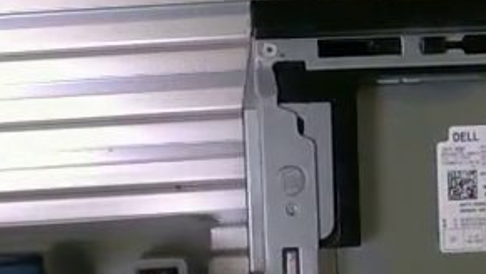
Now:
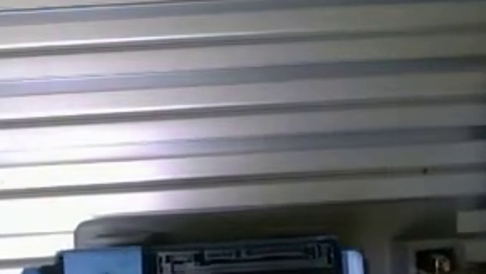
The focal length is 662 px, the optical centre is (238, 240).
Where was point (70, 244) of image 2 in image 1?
out of view
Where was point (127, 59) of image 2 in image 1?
out of view
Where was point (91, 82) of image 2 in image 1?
out of view
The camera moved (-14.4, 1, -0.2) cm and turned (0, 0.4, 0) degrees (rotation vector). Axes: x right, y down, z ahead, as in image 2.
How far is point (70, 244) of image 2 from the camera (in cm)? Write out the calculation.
Same point in image 1: out of view, so can't triangulate
Depth by eye ≈ 37.7 cm
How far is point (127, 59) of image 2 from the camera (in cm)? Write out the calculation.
Same point in image 1: out of view, so can't triangulate
Depth by eye ≈ 37.2 cm
